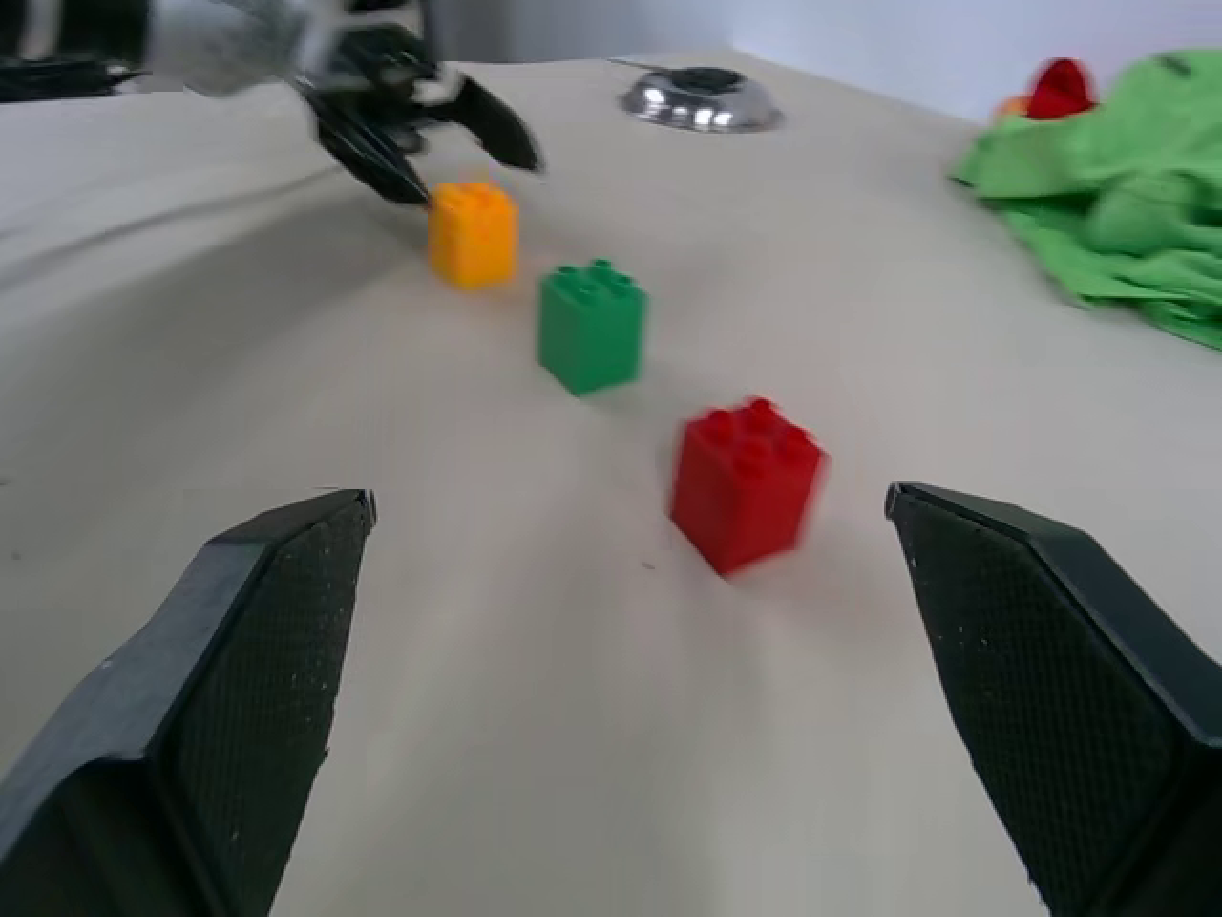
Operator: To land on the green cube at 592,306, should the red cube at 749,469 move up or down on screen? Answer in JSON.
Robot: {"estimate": "up"}
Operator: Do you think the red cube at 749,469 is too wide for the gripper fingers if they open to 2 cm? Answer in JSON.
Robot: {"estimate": true}
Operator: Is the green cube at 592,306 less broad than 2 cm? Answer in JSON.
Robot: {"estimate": false}
